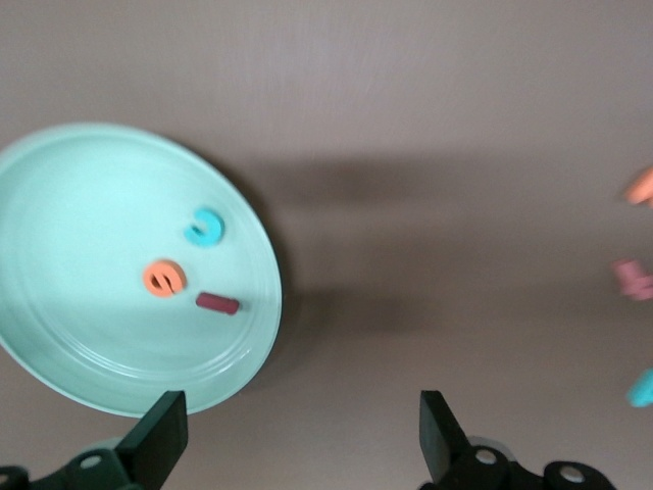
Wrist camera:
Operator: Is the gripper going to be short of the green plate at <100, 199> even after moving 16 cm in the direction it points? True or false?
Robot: false
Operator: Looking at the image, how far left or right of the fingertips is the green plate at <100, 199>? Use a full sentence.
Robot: The horizontal offset in the image from the tool tip to the green plate at <100, 199> is 13.4 cm to the left.
